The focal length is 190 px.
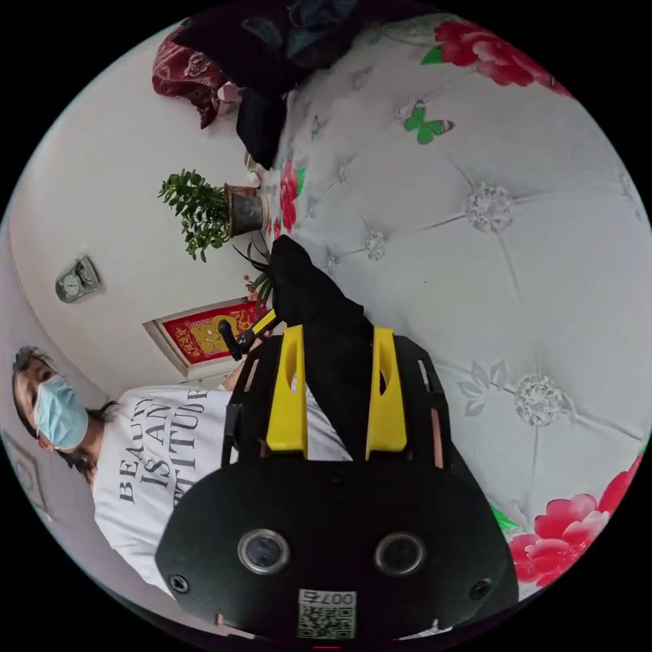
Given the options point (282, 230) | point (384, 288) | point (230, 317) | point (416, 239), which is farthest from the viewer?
point (230, 317)

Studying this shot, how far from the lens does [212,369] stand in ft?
7.017

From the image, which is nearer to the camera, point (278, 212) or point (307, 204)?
point (307, 204)

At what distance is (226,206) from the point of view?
686 millimetres

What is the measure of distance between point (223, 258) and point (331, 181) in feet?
4.180

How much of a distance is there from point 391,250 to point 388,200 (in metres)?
0.052

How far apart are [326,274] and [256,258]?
1.099 meters

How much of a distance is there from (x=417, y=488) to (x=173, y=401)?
500 mm

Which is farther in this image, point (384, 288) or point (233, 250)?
point (233, 250)

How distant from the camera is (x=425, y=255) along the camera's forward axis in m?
0.141

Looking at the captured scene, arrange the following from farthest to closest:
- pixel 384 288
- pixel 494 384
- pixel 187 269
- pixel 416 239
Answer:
pixel 187 269, pixel 384 288, pixel 416 239, pixel 494 384

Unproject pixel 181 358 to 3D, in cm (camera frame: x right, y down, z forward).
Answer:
(-177.4, 31.3, 189.2)

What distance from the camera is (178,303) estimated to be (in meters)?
1.296

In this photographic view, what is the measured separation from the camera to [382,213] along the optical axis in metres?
0.171

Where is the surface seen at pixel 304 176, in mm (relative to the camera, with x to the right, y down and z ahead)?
(-49, -327, 318)

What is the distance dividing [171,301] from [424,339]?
1785mm

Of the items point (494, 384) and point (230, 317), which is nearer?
point (494, 384)

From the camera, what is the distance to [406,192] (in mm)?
136

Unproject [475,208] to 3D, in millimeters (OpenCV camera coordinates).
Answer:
(99, -83, 88)

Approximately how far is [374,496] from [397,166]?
227 mm

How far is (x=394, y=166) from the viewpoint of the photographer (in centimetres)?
13.4

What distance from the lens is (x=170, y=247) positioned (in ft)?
3.167

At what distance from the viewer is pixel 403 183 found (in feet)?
0.443
